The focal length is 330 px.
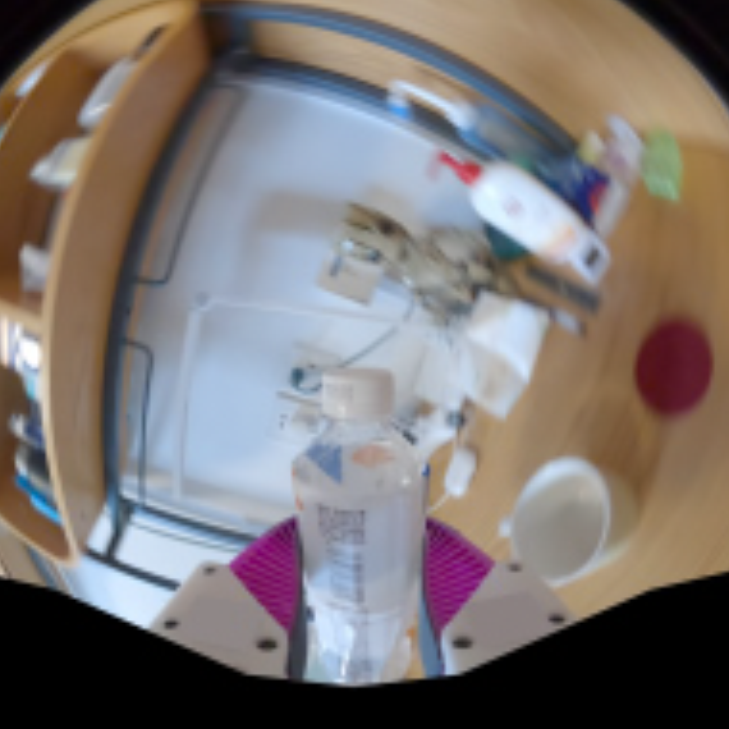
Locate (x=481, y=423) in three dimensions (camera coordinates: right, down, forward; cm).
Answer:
(14.9, 7.4, 40.4)

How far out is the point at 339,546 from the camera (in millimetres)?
98

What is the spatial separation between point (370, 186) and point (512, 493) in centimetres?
47.0

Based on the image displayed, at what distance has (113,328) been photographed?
335 mm

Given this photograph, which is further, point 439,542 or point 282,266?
point 282,266

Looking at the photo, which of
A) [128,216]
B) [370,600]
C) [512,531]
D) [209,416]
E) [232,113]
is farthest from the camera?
[209,416]

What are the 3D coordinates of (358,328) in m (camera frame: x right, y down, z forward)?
(-0.009, -0.059, 0.534)

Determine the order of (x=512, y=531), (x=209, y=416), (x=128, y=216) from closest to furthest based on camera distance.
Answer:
(x=512, y=531), (x=128, y=216), (x=209, y=416)

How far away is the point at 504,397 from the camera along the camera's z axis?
34.7cm

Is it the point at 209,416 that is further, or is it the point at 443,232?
the point at 209,416

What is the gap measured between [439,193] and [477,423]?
0.370 metres

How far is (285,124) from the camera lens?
418 mm

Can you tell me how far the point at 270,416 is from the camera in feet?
1.794

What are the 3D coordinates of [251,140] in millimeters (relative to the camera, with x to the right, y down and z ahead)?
(-173, -356, 415)

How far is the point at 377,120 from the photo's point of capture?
1.445 ft

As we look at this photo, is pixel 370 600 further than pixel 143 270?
No

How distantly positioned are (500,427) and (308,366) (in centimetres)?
30.8

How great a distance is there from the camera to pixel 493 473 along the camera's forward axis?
35.9cm

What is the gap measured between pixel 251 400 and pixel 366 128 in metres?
0.492

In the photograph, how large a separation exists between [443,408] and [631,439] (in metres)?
0.275

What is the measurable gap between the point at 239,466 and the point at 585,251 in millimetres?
619

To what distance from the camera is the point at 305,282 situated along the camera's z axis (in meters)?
0.499

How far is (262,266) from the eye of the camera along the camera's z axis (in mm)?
480
